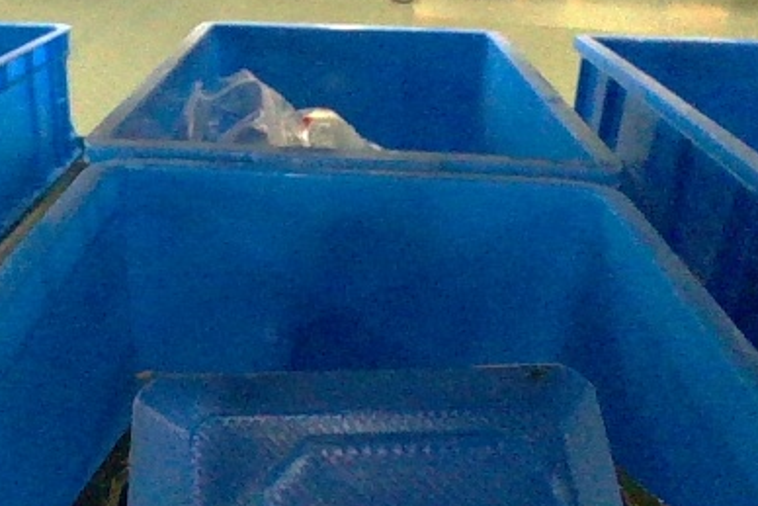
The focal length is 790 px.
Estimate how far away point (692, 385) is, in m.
0.329
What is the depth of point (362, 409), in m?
0.069
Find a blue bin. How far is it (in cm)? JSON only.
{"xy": [479, 88], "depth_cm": 89.1}
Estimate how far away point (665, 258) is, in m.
0.383
